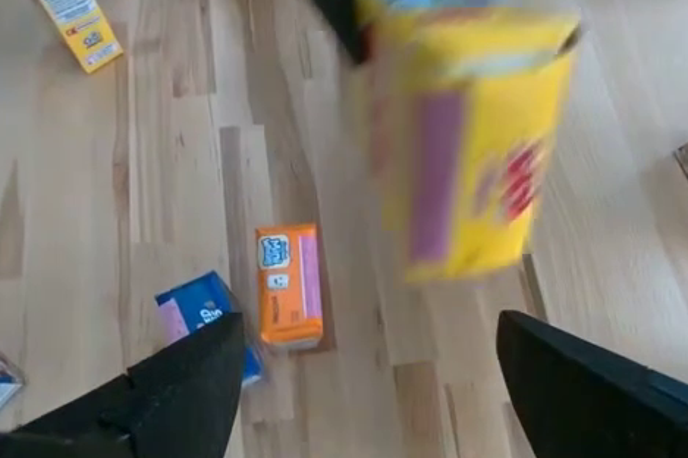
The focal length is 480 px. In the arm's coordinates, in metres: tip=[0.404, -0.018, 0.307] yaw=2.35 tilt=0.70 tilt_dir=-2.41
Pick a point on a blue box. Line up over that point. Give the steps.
Blue box: at (197, 301)
Going straight down, the gripper lands at: (329, 392)
Offset right in the image ≈ -0.088 m
Offset up in the image ≈ 0.049 m
Image right, in the arm's axes = (cos(yaw), sin(yaw)) = (cos(2.35), sin(2.35)) = (-0.703, 0.711)
Image up, in the arm's axes = (-sin(yaw), cos(yaw)) = (-0.711, -0.703)
Move = offset right * image right + offset up * image up = -0.088 * (-0.703, 0.711) + 0.049 * (-0.711, -0.703) = (0.027, -0.097) m
Goal = tip + move = (0.404, -0.018) + (0.027, -0.097) = (0.431, -0.115) m
Length of the move = sqrt(0.027^2 + (-0.097)^2) = 0.101 m
Lined up before moving (within 0.02 m)? 0.101 >= 0.02, so no
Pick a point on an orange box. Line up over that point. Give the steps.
Orange box: at (288, 260)
Going straight down, the gripper lands at: (329, 392)
Offset right in the image ≈ -0.032 m
Offset up in the image ≈ 0.076 m
Image right, in the arm's axes = (cos(yaw), sin(yaw)) = (cos(2.35), sin(2.35)) = (-0.703, 0.711)
Image up, in the arm's axes = (-sin(yaw), cos(yaw)) = (-0.711, -0.703)
Move = offset right * image right + offset up * image up = -0.032 * (-0.703, 0.711) + 0.076 * (-0.711, -0.703) = (-0.032, -0.076) m
Goal = tip + move = (0.404, -0.018) + (-0.032, -0.076) = (0.372, -0.094) m
Length of the move = sqrt((-0.032)^2 + (-0.076)^2) = 0.082 m
Lined up before moving (within 0.02 m)? 0.082 >= 0.02, so no
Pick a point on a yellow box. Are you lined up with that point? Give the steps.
Yellow box: at (66, 6)
Going straight down, the gripper lands at: (329, 392)
Offset right in the image ≈ -0.232 m
Offset up in the image ≈ 0.312 m
Image right, in the arm's axes = (cos(yaw), sin(yaw)) = (cos(2.35), sin(2.35)) = (-0.703, 0.711)
Image up, in the arm's axes = (-sin(yaw), cos(yaw)) = (-0.711, -0.703)
Move = offset right * image right + offset up * image up = -0.232 * (-0.703, 0.711) + 0.312 * (-0.711, -0.703) = (-0.059, -0.384) m
Goal = tip + move = (0.404, -0.018) + (-0.059, -0.384) = (0.345, -0.402) m
Length of the move = sqrt((-0.059)^2 + (-0.384)^2) = 0.389 m
Lined up (within 0.02 m)? 0.389 >= 0.02, so no
